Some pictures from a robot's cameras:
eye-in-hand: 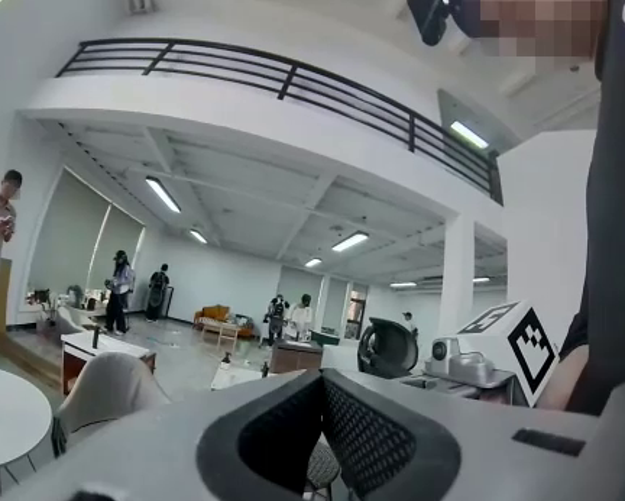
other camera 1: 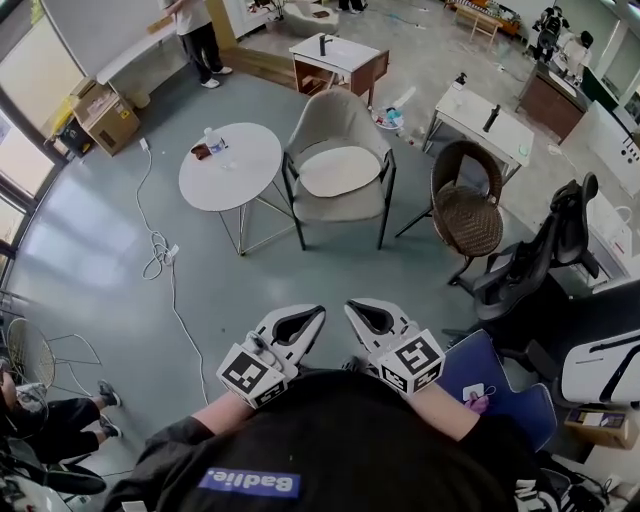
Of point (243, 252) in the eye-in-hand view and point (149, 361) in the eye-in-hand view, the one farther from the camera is point (243, 252) in the eye-in-hand view.
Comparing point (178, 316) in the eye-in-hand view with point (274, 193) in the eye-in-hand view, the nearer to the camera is point (274, 193) in the eye-in-hand view.
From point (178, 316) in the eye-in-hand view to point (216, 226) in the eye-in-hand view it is 2.40 m.
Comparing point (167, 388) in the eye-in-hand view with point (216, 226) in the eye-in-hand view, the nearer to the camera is point (167, 388) in the eye-in-hand view.
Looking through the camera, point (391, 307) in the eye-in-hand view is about 4.83 m away.
